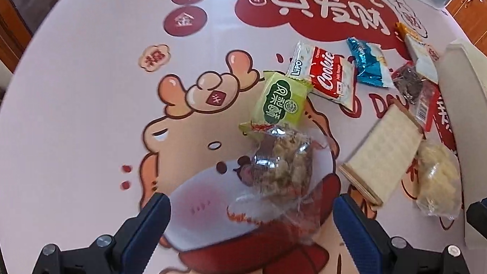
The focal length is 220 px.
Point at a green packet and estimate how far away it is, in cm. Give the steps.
Location: (281, 101)
Opposite edges: (257, 100), (301, 116)
Span in the image = sqrt((301 - 257)**2 + (116 - 100)**2) = 47 px
Real span ~ 3.9 cm
Depth = focal length * real span / span in the image = 220 * 3.9 / 47 = 18.3 cm
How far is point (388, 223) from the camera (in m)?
0.167
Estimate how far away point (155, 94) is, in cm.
19.3
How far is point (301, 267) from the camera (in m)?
0.149
